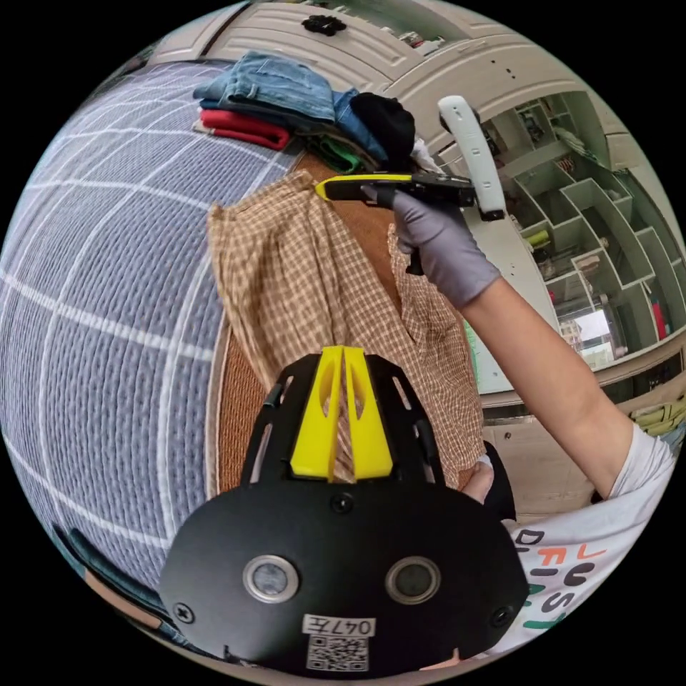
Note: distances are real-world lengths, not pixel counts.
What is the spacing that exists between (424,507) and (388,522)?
1.2 centimetres

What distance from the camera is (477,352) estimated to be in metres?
1.913

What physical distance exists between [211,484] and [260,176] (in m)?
0.670

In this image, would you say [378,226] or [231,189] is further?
[378,226]

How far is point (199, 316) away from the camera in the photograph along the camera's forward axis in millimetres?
254

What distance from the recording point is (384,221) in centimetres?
66.9

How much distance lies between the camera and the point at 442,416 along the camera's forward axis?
0.545 meters

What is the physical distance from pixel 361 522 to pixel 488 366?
7.665 feet

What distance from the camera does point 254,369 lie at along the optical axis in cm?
26.9

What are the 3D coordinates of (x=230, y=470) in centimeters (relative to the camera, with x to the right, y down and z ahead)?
(-16.0, 17.0, 22.3)

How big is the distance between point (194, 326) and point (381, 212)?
75.1 cm

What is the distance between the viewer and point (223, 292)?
10.69 inches

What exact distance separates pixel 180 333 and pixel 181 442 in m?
0.152

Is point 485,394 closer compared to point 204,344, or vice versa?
point 204,344

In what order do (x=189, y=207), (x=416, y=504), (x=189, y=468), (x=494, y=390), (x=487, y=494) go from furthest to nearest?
(x=494, y=390) → (x=487, y=494) → (x=189, y=207) → (x=189, y=468) → (x=416, y=504)

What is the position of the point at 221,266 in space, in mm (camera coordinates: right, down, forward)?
(-200, -135, 275)

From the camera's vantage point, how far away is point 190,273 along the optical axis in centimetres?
25.2

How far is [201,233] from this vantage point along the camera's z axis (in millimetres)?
273

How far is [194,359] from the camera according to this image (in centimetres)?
23.7

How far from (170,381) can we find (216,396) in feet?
0.231

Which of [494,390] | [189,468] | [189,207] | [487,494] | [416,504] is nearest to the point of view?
[416,504]

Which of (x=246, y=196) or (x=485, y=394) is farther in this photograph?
(x=485, y=394)

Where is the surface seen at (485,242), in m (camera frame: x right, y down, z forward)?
(1.700, -1.282, 1.870)
